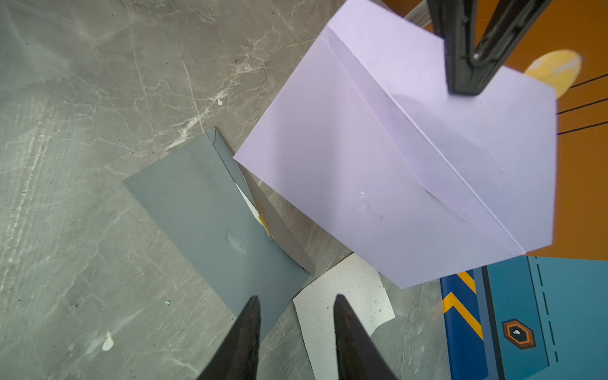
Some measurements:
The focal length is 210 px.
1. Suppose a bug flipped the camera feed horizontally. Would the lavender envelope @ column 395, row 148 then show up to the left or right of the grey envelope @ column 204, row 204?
Left.
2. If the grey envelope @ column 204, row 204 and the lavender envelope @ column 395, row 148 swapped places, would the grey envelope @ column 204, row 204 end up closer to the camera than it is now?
Yes.
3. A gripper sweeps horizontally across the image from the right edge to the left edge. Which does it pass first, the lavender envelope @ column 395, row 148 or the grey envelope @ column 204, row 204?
The lavender envelope.
